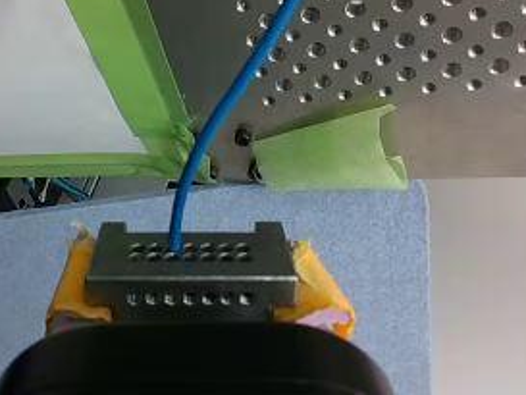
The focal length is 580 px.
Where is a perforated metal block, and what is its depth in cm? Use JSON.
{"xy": [220, 282], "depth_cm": 11.0}
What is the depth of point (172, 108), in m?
0.346
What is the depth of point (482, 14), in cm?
25.5
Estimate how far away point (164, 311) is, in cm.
11.3
